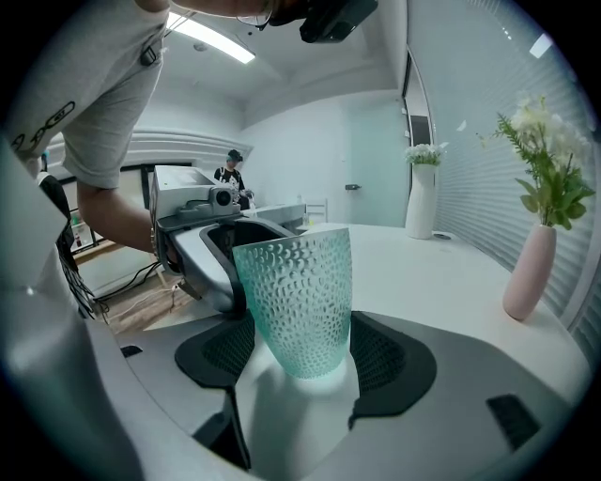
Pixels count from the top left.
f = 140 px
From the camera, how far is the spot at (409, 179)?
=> Approximately 62.1 in
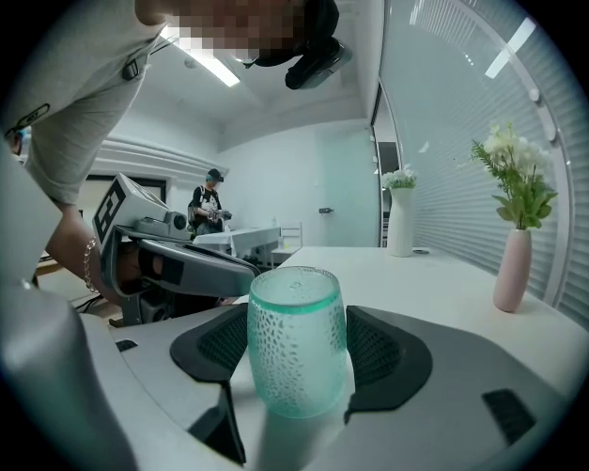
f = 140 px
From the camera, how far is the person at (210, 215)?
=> Approximately 68.6 in
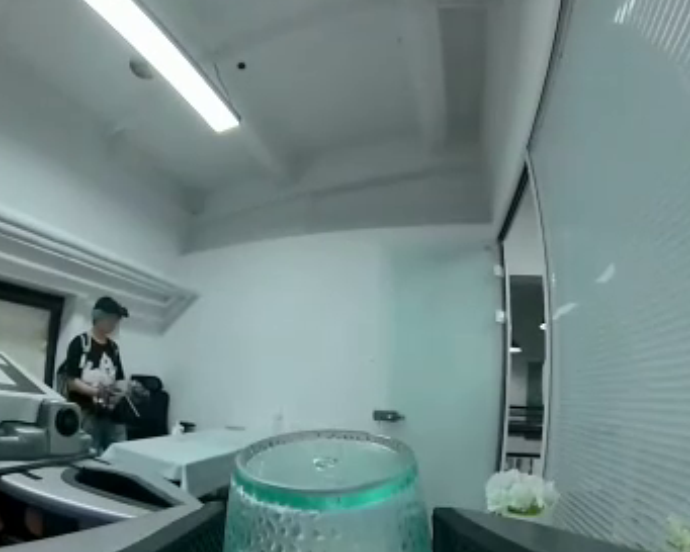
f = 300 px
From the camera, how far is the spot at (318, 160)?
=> Approximately 126.7 in
